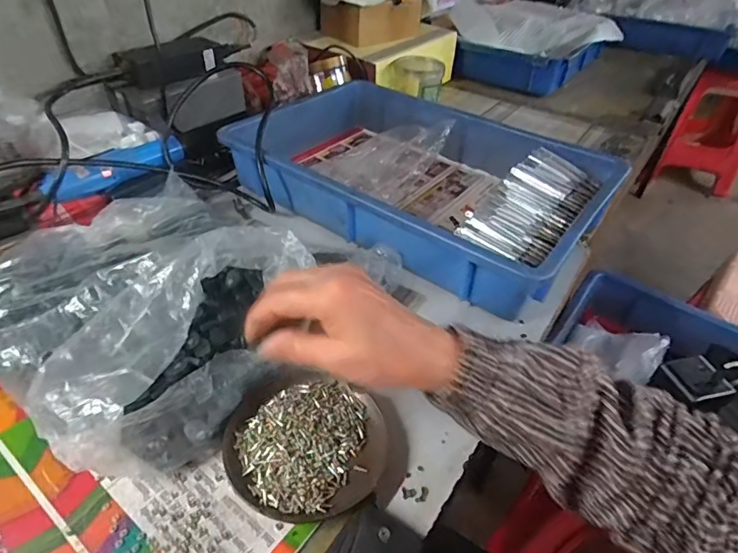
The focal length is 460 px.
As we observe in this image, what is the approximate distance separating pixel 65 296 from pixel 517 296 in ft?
1.31

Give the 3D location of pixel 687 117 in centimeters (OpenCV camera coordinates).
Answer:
(162.5, -81.1, 236.8)

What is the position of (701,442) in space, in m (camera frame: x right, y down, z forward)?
(0.208, 0.104, 0.290)

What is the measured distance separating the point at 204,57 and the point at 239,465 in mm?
568

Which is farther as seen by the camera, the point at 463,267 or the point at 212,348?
the point at 463,267

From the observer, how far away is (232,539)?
297 millimetres

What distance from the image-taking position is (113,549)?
11.45 inches

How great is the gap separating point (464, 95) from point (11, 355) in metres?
0.89

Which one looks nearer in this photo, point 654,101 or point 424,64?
point 424,64

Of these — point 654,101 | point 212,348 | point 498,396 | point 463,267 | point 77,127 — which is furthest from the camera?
point 654,101

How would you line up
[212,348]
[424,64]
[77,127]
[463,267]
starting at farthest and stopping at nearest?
[424,64] > [77,127] > [463,267] > [212,348]

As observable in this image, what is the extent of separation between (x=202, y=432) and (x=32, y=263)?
0.779 feet

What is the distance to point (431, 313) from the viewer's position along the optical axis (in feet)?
1.59

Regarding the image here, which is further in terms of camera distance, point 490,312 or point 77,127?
point 77,127

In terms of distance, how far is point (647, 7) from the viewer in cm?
133.8

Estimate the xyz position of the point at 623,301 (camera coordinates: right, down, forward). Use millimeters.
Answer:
(364, 36, 662)

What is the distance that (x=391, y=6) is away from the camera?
0.81 m

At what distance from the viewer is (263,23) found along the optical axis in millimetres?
787

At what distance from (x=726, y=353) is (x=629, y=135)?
49.1 cm

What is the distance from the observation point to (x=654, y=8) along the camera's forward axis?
132.7 centimetres

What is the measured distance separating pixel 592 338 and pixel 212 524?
523 millimetres

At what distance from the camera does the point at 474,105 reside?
3.162ft

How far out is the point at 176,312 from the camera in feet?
1.22
